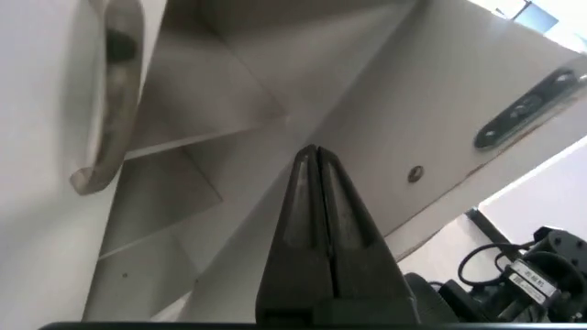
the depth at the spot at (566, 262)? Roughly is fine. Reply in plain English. I'd estimate 31 centimeters.
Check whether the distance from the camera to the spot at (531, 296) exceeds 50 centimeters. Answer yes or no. no
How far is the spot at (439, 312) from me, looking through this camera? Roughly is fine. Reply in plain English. 31 centimeters.
